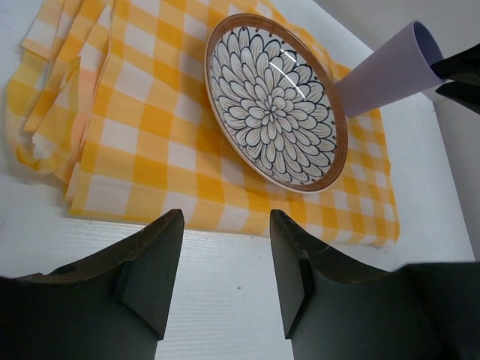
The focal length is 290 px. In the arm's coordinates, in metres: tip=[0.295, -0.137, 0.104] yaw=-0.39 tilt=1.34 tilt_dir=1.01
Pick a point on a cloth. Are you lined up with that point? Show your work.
Cloth: pixel (152, 153)
Going straight down, the gripper lands at: (167, 243)
Gap right in the image ~ -0.018 m
Gap up in the image ~ 0.070 m
Image right, in the arm's axes = (cos(yaw), sin(yaw)) = (cos(-0.39), sin(-0.39)) = (0.925, -0.380)
Image up, in the arm's axes = (-sin(yaw), cos(yaw)) = (0.380, 0.925)
Move = gap right * image right + gap up * image up = -0.018 * (0.925, -0.380) + 0.070 * (0.380, 0.925) = (0.010, 0.072) m
New position = tip + move = (0.295, -0.137) + (0.010, 0.072) = (0.305, -0.065) m
Distance to move = sqrt(0.010**2 + 0.072**2) = 0.073 m
Lined up (within 0.02 m)? 0.073 >= 0.02, so no
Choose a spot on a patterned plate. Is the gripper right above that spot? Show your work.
Patterned plate: pixel (275, 103)
Going straight down, the gripper lands at: (167, 243)
Gap right in the image ~ 0.116 m
Gap up in the image ~ 0.178 m
Image right, in the arm's axes = (cos(yaw), sin(yaw)) = (cos(-0.39), sin(-0.39)) = (0.925, -0.380)
Image up, in the arm's axes = (-sin(yaw), cos(yaw)) = (0.380, 0.925)
Move = gap right * image right + gap up * image up = 0.116 * (0.925, -0.380) + 0.178 * (0.380, 0.925) = (0.175, 0.121) m
New position = tip + move = (0.295, -0.137) + (0.175, 0.121) = (0.470, -0.016) m
Distance to move = sqrt(0.175**2 + 0.121**2) = 0.213 m
Lined up (within 0.02 m)? 0.213 >= 0.02, so no
